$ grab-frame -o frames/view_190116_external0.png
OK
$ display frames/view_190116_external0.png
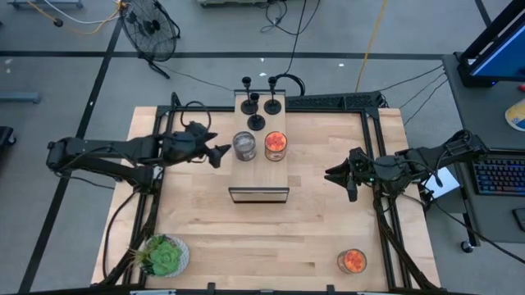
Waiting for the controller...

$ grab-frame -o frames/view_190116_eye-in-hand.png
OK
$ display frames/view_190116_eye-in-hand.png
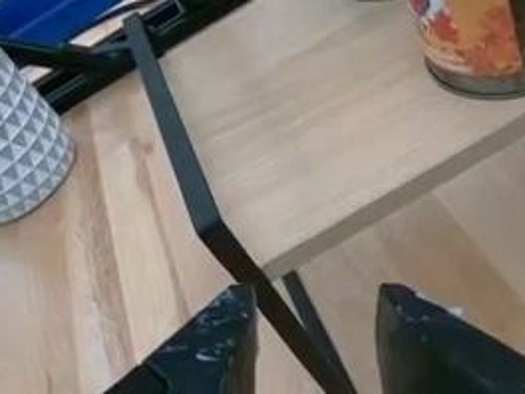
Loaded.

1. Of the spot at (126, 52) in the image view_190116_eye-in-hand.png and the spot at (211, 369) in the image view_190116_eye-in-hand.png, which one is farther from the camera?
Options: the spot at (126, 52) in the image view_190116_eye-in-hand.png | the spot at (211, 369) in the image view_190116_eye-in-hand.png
the spot at (126, 52) in the image view_190116_eye-in-hand.png
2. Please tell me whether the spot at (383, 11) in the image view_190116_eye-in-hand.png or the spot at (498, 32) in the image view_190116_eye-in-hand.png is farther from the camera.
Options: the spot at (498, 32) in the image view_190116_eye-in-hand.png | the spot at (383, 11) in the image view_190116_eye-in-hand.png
the spot at (383, 11) in the image view_190116_eye-in-hand.png
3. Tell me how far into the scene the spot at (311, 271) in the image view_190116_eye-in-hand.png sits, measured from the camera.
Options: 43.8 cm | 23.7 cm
43.8 cm
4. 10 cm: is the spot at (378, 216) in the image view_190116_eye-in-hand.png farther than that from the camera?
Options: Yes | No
Yes
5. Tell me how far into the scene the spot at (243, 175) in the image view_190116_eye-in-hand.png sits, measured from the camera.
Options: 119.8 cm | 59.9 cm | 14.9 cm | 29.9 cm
29.9 cm
